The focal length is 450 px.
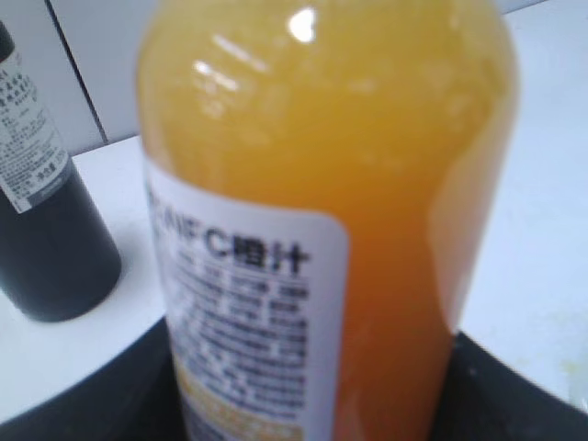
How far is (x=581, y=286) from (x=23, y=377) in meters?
0.271

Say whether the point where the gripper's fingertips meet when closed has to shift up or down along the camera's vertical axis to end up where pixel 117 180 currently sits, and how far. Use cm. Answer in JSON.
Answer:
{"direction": "up", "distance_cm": 5.0}

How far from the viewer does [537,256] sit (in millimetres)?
238

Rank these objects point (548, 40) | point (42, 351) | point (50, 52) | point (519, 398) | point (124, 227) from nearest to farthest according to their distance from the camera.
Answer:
point (519, 398) → point (42, 351) → point (124, 227) → point (50, 52) → point (548, 40)

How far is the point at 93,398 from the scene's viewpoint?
0.072m

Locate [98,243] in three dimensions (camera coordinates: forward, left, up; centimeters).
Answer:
(23.9, 10.2, -2.0)

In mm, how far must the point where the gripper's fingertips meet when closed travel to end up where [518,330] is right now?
133

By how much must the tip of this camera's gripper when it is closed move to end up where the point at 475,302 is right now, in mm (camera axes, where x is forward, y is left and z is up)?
(99, -85, -15)

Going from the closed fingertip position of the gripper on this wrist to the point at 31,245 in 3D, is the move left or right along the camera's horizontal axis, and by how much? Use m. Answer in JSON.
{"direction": "left", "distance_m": 0.122}

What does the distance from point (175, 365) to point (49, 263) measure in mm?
169

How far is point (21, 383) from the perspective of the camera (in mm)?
215

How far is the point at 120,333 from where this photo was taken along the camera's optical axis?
23.1cm

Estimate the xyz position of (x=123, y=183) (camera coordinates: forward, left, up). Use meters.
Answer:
(0.338, 0.127, 0.017)

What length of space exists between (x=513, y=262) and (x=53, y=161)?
228 millimetres

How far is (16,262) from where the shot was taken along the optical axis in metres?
0.210

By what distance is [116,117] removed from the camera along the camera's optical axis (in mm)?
375

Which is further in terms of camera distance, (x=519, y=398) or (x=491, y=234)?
(x=491, y=234)

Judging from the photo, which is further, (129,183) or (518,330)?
(129,183)

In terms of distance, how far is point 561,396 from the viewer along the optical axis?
0.595 feet

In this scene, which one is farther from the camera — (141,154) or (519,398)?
(141,154)

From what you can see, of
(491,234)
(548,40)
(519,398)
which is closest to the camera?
(519,398)

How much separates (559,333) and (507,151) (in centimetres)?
14.9

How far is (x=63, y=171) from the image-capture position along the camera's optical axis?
0.210 meters

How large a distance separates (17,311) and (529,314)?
0.865ft

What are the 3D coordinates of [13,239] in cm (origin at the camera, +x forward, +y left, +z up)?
(20.2, 12.4, -1.5)

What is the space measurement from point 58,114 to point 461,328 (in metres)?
0.327

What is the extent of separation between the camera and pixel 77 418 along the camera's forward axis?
0.216ft
